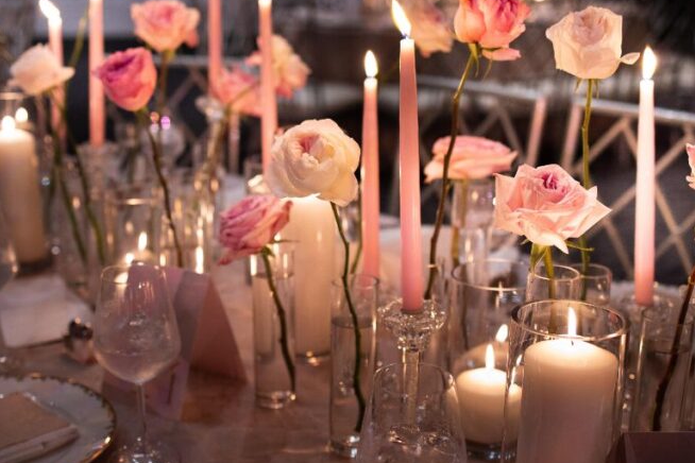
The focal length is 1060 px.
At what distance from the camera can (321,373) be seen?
1.45 metres

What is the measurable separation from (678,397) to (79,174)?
39.6 inches

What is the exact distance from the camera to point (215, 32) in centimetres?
177

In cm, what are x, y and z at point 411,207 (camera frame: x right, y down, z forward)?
(7, -2, 109)

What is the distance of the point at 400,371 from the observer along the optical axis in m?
0.92

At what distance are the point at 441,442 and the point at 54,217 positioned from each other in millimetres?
1220

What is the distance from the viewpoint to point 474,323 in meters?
1.29

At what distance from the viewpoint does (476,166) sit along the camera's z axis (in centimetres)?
141

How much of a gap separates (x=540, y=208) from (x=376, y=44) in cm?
458

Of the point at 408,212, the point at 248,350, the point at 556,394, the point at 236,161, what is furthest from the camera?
the point at 236,161

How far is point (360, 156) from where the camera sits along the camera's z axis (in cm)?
122

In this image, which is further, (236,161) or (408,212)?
(236,161)

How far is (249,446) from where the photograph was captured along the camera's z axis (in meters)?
1.25

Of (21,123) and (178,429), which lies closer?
(178,429)

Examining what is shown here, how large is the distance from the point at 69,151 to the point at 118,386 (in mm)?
1114

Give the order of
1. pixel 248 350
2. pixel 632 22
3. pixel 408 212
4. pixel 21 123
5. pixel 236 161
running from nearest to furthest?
pixel 408 212 < pixel 248 350 < pixel 21 123 < pixel 236 161 < pixel 632 22

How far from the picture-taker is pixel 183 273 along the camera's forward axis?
53.2 inches

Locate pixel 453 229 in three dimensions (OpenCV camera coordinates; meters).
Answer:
(0.15, 0.00, 1.54)

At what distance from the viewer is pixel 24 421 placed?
4.01 feet

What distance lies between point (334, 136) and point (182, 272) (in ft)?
1.26

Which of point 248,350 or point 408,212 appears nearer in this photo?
point 408,212

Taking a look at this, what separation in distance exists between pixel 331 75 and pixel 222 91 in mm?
3938

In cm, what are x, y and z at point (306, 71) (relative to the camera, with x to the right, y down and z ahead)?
(-6, -24, 162)
